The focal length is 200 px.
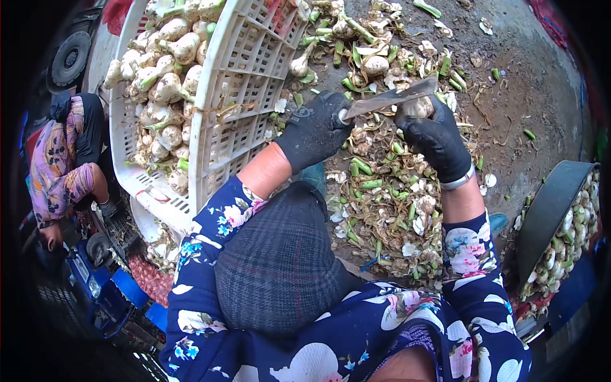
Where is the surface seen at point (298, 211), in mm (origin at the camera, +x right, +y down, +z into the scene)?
(-30, 27, 281)

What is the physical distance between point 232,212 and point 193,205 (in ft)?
0.28

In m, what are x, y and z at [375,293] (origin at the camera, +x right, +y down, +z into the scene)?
(0.068, 0.122, 0.209)

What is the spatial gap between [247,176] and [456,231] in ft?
0.98

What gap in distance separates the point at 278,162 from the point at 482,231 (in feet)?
0.97

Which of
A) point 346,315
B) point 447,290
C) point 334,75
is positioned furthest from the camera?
point 334,75

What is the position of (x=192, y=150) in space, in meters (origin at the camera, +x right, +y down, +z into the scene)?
(-0.167, -0.055, 0.214)

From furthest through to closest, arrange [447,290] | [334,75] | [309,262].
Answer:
[334,75] → [447,290] → [309,262]

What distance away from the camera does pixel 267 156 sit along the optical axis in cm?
24.2

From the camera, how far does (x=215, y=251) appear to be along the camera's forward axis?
0.695 ft

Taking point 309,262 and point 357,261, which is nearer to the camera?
point 309,262

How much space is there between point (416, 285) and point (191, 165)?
0.81 m

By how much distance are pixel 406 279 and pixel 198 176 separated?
2.348 feet

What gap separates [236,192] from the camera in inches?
9.35

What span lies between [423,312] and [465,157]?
0.623 feet

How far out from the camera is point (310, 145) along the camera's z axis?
23.7 cm

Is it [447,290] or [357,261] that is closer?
[447,290]

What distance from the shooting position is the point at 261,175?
239 millimetres

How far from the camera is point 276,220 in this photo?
0.780ft

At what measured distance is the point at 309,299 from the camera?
0.17 m

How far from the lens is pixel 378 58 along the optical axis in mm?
317

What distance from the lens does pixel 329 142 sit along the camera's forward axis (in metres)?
0.24

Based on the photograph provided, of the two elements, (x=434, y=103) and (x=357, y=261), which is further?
(x=357, y=261)
